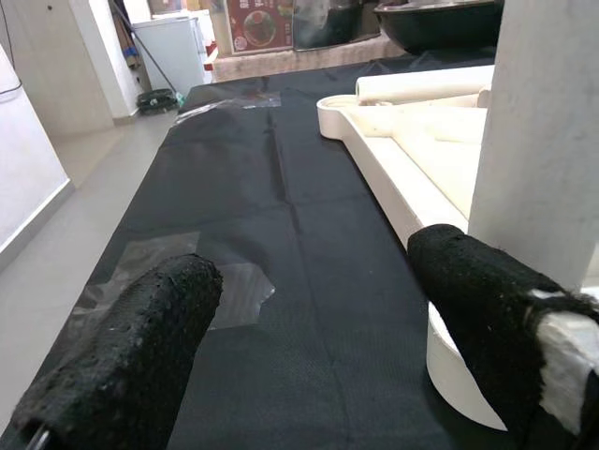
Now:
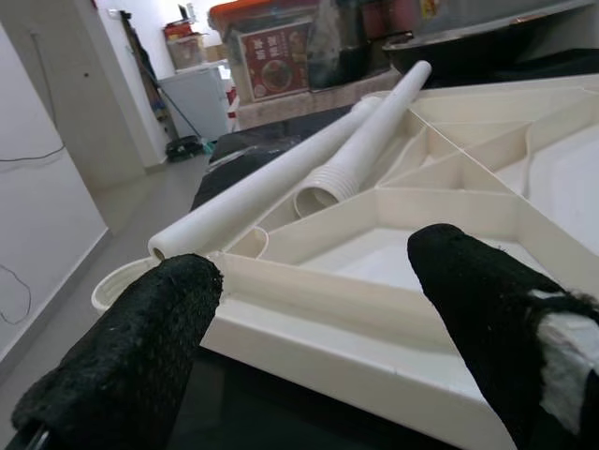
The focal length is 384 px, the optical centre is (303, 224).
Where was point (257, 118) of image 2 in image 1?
[235, 73]
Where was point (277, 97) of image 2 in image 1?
[258, 52]
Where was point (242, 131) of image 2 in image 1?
[217, 84]
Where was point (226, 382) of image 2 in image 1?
hidden
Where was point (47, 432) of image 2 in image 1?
on the gripper
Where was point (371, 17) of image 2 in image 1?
out of view
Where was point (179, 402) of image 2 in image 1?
on the gripper
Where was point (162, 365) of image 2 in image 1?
on the gripper
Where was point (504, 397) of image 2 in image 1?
on the gripper
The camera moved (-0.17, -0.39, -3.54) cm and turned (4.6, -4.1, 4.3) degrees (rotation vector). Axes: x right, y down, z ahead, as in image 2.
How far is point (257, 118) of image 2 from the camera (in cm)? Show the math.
Match in image 1: (235, 73)
Lens distortion: small
Without the rotation = (235, 73) rotated by (-4.6, 4.1, -4.3) degrees = (255, 113)
Shift in y = 113 - 118 = -5 px, too small to triangulate
Estimated depth: about 116.0 cm
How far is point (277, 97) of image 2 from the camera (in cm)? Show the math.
Match in image 1: (258, 52)
Lens distortion: small
Without the rotation = (258, 52) rotated by (-4.6, 4.1, -4.3) degrees = (275, 91)
Shift in y = 91 - 97 = -6 px, too small to triangulate
Estimated depth: about 116.9 cm
